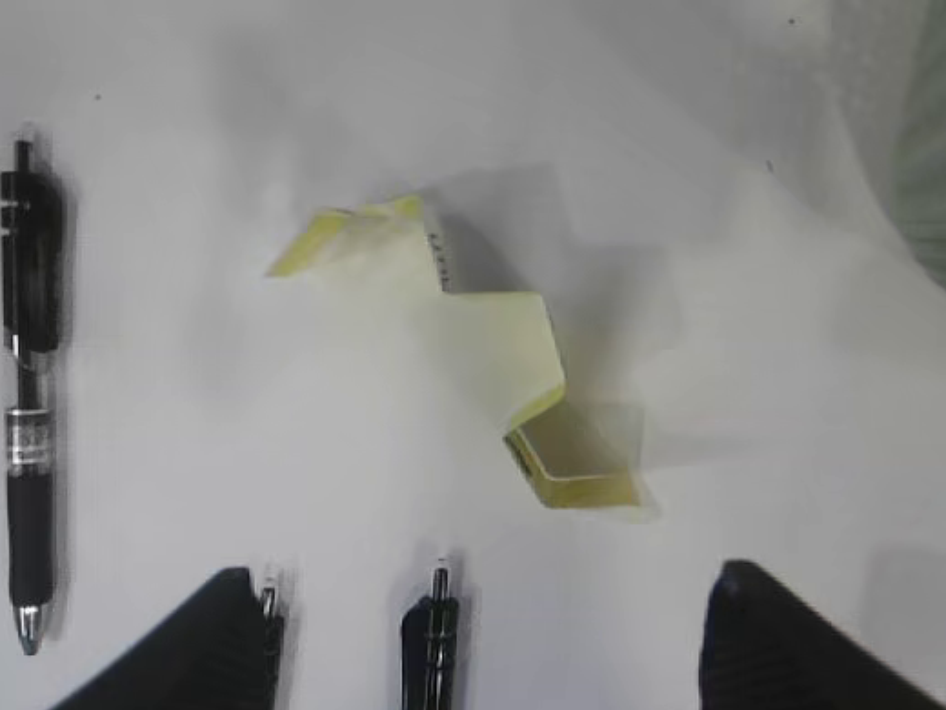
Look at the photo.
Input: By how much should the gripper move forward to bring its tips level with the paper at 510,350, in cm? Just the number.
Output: 12.9
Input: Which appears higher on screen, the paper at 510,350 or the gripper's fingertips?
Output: the paper at 510,350
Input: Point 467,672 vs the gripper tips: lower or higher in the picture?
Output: lower
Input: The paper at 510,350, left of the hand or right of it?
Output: right
